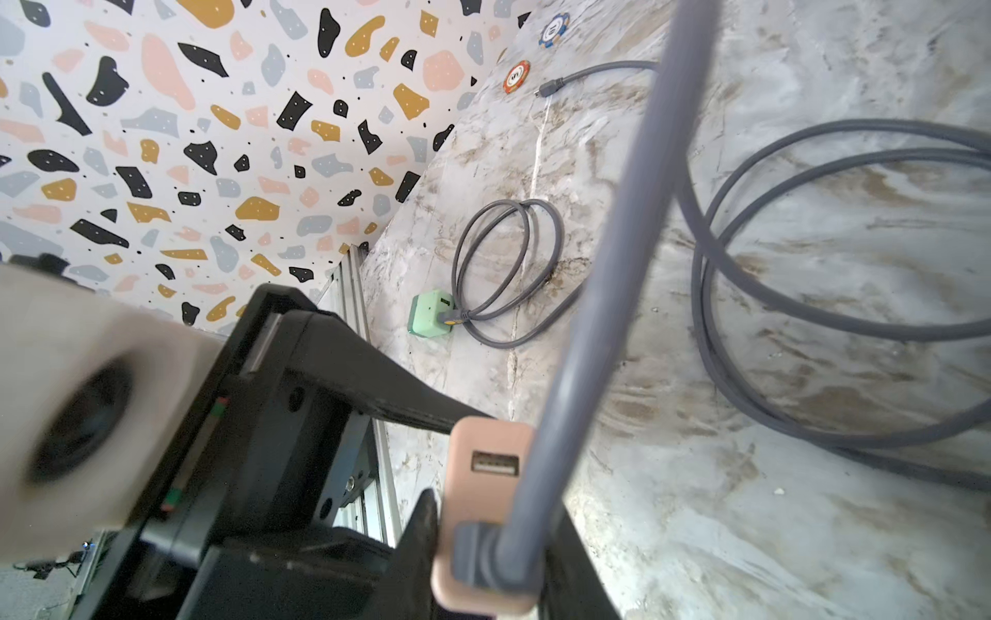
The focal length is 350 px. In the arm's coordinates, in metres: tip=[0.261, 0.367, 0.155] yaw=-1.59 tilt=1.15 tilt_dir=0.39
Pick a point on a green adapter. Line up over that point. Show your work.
Green adapter: at (431, 304)
Where the gripper would land: (490, 506)
Error right in the picture ~ -0.173 m
Error up in the picture ~ 0.177 m
Picture right, in the arm's axes = (cos(yaw), sin(yaw)) = (cos(-1.59), sin(-1.59)) = (-0.019, -1.000)
Picture up, in the arm's axes = (-sin(yaw), cos(yaw)) = (1.000, -0.019)
Move = error right * picture right + error up * picture up = -0.173 * (-0.019, -1.000) + 0.177 * (1.000, -0.019) = (0.180, 0.170) m
Target = tip + move = (0.261, 0.367) + (0.180, 0.170) = (0.441, 0.537) m
Distance to move = sqrt(0.180**2 + 0.170**2) = 0.248 m
Lined up before moving (within 0.02 m)? 0.248 >= 0.02, so no
